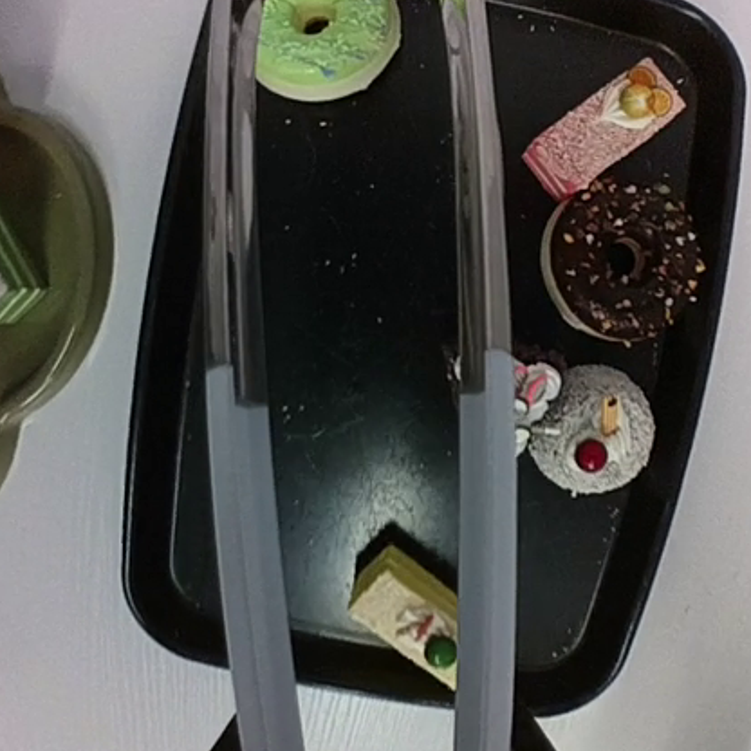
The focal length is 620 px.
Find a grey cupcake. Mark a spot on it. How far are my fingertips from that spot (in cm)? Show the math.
Where the fingertips would meet: pixel (382, 716), depth ≈ 9.3 cm
Grey cupcake: pixel (589, 430), depth ≈ 24.0 cm
Forward = object depth - fingertip depth = 24.0 - 9.3 = 14.7 cm
Right of the fingertips ≈ 8.2 cm
Down from the fingertips ≈ -4.0 cm
Distance = √(forward² + right² + down²) = √(14.7² + 8.2² + (-4.0)²) = 17.3 cm
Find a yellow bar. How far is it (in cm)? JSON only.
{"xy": [408, 616], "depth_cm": 24.8}
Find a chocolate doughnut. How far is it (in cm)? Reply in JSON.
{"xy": [623, 260], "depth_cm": 24.8}
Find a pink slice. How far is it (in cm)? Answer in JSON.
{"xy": [605, 125], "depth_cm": 21.8}
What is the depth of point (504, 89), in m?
0.25
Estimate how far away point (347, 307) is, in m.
0.27
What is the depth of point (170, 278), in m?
0.25
